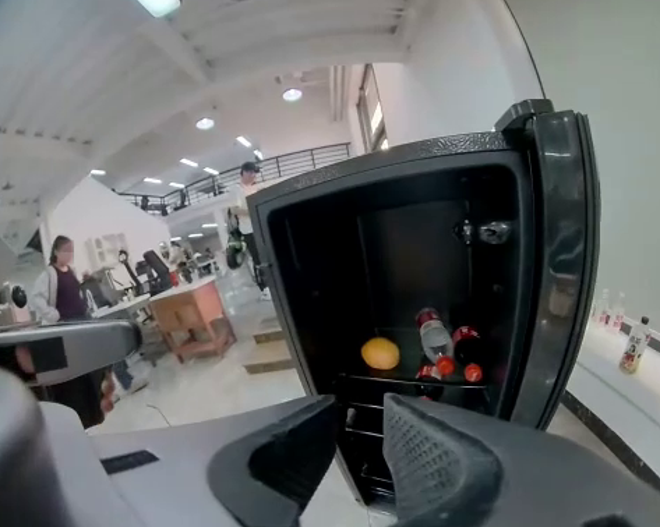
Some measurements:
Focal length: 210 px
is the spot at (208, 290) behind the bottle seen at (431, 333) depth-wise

yes

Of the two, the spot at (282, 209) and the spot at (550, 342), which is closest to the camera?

the spot at (550, 342)

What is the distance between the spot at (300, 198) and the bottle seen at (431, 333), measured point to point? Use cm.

about 38.3 cm

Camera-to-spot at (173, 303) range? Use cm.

about 190.8 cm

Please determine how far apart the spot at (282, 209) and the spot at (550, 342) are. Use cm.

about 37.1 cm

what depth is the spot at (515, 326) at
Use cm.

about 17.8 cm

